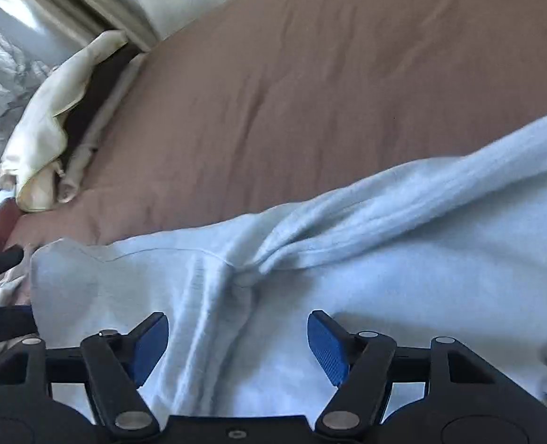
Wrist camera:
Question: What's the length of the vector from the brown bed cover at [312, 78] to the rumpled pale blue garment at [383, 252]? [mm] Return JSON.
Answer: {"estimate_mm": 191}

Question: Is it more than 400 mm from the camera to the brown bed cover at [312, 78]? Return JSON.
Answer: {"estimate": false}

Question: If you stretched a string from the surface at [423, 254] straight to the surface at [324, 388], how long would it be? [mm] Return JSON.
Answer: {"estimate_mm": 68}

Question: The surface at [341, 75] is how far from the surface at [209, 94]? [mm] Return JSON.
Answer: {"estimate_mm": 181}

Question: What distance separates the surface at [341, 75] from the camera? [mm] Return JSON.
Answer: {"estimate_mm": 264}

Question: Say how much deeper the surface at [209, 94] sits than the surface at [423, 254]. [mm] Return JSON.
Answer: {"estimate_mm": 249}

